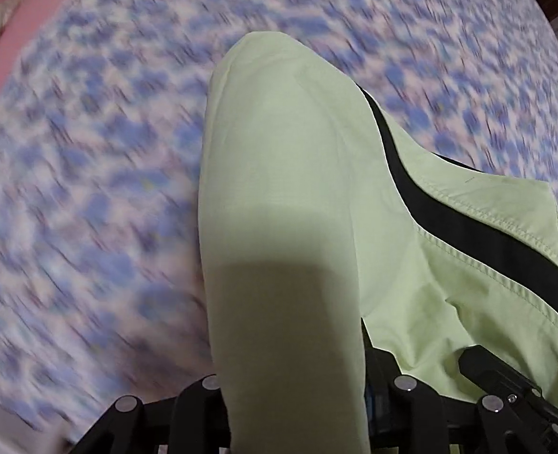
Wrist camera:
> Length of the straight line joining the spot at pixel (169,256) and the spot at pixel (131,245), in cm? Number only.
5.0
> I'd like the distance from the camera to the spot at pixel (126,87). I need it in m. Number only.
0.346
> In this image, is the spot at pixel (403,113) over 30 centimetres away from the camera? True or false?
True.
